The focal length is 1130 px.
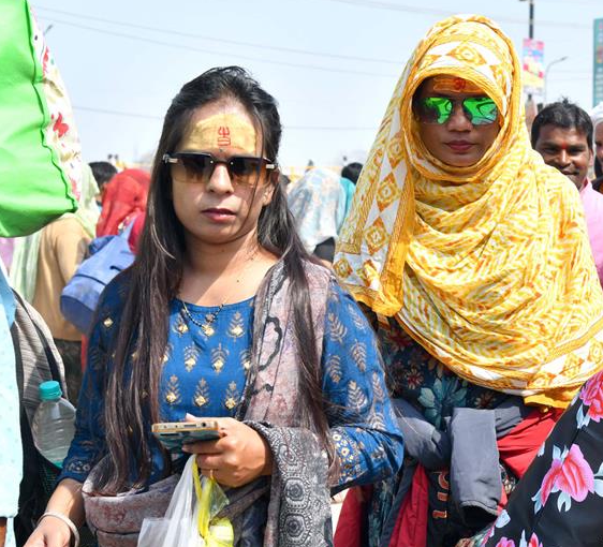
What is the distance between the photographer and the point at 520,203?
3529 millimetres

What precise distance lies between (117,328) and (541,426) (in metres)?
1.44

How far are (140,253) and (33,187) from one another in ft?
1.17

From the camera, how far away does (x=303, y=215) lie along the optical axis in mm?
7898

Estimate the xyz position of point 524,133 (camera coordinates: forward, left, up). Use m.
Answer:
(3.63, -0.71, 0.45)

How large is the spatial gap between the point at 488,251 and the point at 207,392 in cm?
136

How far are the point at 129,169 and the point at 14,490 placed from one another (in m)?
5.51

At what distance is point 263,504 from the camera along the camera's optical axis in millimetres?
2426

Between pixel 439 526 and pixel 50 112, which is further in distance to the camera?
pixel 439 526

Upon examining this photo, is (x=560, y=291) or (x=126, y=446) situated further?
(x=560, y=291)

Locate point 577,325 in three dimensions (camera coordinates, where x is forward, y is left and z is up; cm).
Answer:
(346, -84, -16)

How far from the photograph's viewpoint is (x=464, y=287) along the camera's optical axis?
3.44m

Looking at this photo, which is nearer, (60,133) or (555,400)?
(60,133)

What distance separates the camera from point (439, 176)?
11.6ft

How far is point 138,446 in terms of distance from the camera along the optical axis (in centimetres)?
244

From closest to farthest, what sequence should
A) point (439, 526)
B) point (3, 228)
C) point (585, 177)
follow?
point (3, 228)
point (439, 526)
point (585, 177)

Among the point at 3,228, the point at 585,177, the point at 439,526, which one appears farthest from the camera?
the point at 585,177

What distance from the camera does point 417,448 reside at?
3.34 m

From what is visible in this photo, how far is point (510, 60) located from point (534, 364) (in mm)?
1005

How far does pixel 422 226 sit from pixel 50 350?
1.34 m

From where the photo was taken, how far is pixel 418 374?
3.48 meters

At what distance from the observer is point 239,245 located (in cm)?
258

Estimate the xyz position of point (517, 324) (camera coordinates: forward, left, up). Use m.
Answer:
(3.42, -0.65, -0.15)
